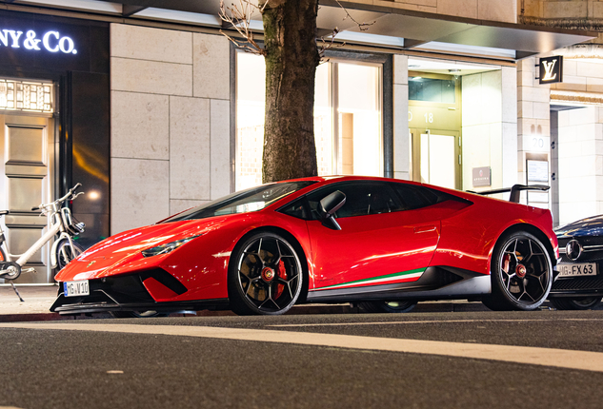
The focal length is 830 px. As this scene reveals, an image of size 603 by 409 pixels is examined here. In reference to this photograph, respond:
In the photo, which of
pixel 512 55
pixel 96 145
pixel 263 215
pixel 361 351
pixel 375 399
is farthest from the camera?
pixel 512 55

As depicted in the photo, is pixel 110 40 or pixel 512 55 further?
pixel 512 55

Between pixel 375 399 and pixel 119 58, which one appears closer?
pixel 375 399

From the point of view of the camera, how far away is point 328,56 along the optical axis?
16532mm

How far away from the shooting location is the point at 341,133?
54.9 ft

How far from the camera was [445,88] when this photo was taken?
19127mm

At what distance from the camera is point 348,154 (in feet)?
55.4

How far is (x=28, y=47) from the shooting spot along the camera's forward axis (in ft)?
44.9

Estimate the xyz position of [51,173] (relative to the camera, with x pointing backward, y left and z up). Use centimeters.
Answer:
(-1393, 420, 52)

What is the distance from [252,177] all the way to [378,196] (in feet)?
28.1

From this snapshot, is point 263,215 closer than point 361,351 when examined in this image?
No

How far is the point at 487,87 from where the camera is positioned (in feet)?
61.5

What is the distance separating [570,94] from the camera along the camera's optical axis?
20848 mm

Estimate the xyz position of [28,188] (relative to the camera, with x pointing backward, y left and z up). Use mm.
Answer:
(-13763, 4550, 262)

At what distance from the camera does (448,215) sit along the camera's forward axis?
24.4 feet

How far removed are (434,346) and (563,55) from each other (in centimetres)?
1709

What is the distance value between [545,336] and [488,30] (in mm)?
11977

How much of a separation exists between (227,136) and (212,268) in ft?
30.1

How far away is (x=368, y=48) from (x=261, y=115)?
2763 mm

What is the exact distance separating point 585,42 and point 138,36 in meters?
10.9

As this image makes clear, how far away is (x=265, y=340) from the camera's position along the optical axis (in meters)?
4.52

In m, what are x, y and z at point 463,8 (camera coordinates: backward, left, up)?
(-17.02, -3.33, 4.05)

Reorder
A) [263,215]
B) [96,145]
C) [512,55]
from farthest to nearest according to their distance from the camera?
[512,55] → [96,145] → [263,215]
